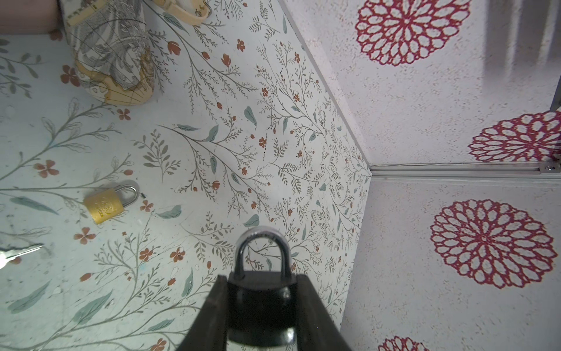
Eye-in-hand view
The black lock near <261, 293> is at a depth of 8 cm.
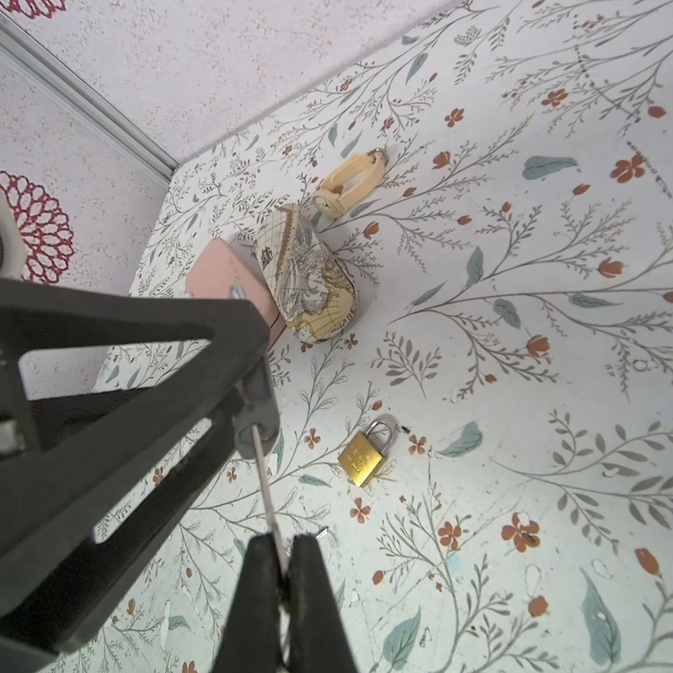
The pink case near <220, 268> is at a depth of 44 cm.
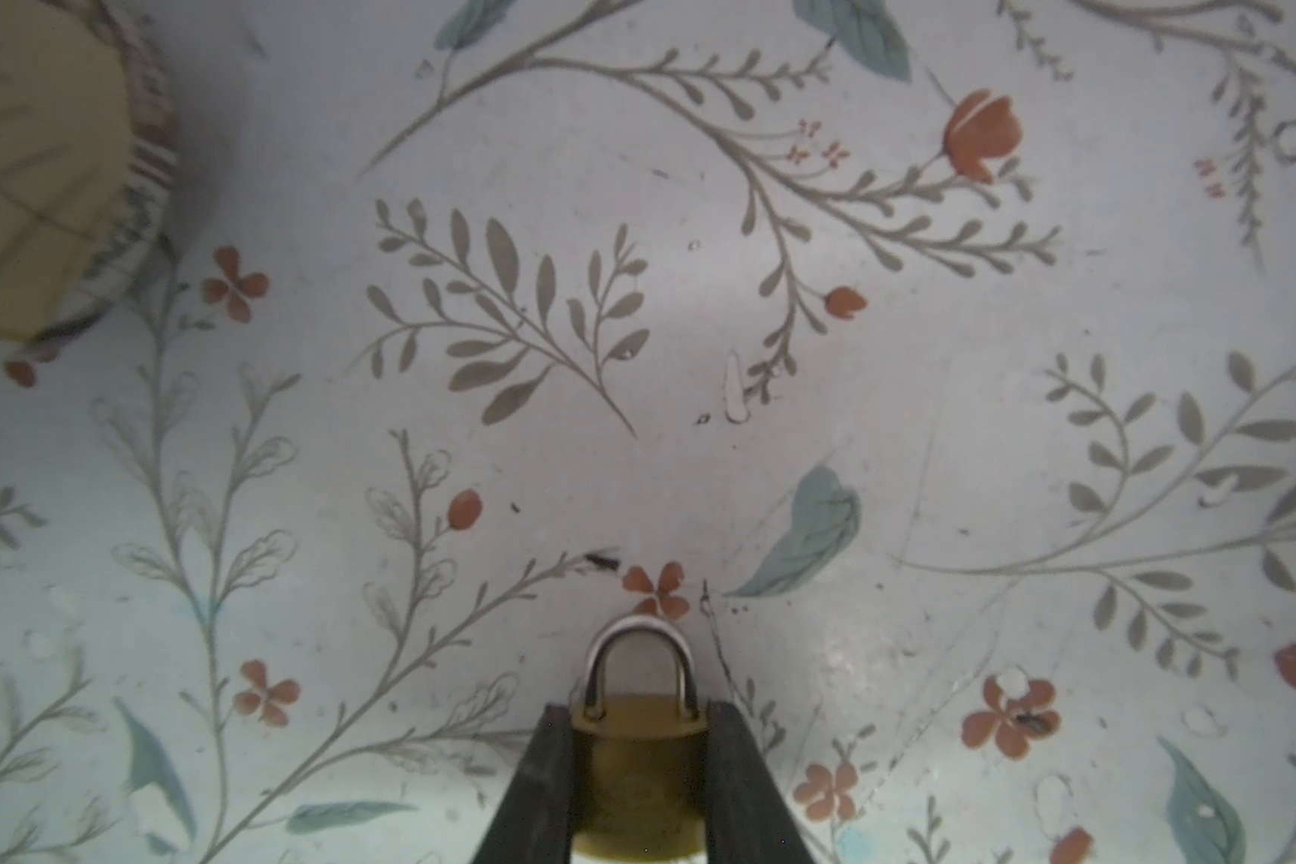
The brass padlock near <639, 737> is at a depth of 8 cm.
